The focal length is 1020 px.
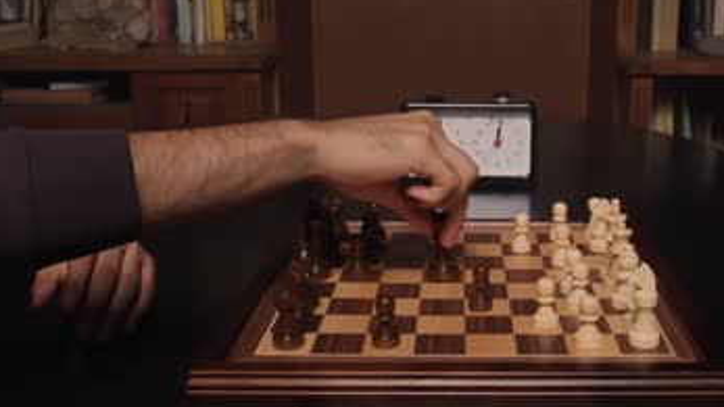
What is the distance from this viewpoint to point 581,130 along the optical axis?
2446 millimetres

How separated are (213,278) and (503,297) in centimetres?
40

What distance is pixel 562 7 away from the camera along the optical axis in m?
3.89

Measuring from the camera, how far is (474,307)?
42.2 inches

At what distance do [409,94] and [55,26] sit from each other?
1329 mm

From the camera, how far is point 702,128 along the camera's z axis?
3514 mm

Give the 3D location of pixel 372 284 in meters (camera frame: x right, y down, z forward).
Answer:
(0.01, 0.09, 1.18)

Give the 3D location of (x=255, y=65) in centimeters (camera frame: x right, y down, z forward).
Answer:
(-34, -45, 337)

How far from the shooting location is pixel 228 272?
4.43ft

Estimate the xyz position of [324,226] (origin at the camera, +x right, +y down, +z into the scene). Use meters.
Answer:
(-0.05, 0.03, 1.27)

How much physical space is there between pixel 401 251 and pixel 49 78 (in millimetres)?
2686

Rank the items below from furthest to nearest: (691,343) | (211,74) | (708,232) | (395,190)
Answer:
(211,74)
(708,232)
(395,190)
(691,343)

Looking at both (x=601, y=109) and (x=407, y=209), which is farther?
(x=601, y=109)

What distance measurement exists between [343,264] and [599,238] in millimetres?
342

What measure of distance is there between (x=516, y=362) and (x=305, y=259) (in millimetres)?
399

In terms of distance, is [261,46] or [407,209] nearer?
[407,209]

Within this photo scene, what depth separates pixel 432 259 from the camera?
1228mm

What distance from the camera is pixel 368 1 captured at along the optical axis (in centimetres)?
395

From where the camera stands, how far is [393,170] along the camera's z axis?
3.36 feet

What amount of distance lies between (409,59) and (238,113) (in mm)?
853

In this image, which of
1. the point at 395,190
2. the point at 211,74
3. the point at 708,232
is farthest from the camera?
the point at 211,74

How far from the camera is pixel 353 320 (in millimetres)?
1049

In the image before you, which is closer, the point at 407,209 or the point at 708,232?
the point at 407,209
